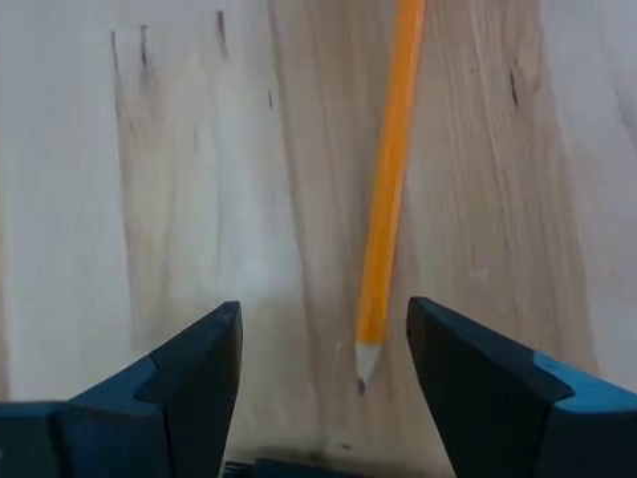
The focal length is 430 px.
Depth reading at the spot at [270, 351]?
123 millimeters
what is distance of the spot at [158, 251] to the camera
127 millimeters
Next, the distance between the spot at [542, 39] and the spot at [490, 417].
107 millimeters
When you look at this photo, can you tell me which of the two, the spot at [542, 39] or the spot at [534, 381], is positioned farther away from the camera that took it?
the spot at [542, 39]
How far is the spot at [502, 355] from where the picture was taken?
75 millimeters
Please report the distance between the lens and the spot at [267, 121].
129 millimeters
